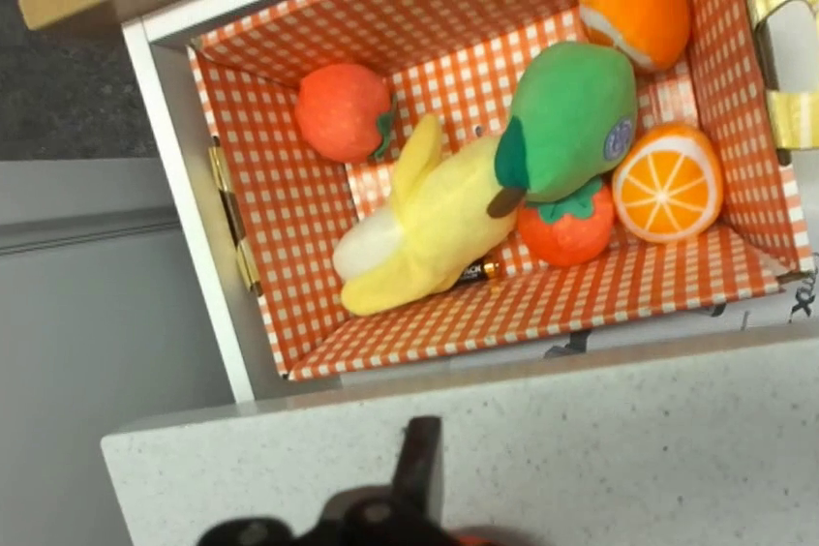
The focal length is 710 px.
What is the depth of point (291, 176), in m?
0.41
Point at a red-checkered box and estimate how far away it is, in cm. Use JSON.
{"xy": [278, 243], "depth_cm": 39.4}
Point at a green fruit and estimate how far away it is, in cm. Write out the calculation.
Position in the image: (572, 117)
Endpoints: (549, 221), (585, 43)
Size in the image = sqrt((585 - 549)^2 + (221 - 43)^2) = 182 px
Actual size: about 8.7 cm
Distance from the camera = focal length * actual size / size in the image = 710 * 8.7 / 182 = 33.9 cm
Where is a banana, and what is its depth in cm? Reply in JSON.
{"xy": [432, 228], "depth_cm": 38.5}
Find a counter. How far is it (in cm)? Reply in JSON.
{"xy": [665, 387], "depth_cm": 26.5}
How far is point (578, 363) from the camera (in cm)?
28.6
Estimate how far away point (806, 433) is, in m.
0.26
